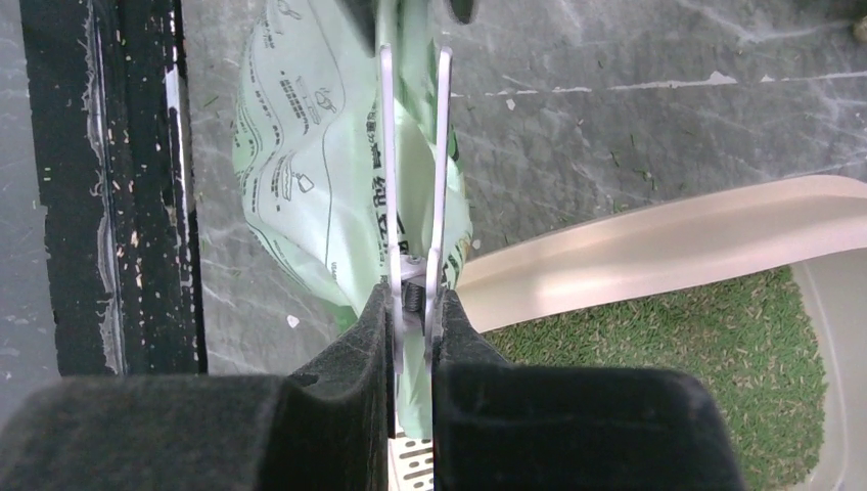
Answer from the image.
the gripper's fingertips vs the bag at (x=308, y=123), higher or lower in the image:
lower
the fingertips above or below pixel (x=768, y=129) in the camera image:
below
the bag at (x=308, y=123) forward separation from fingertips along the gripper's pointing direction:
4.0 in
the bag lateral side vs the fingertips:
left
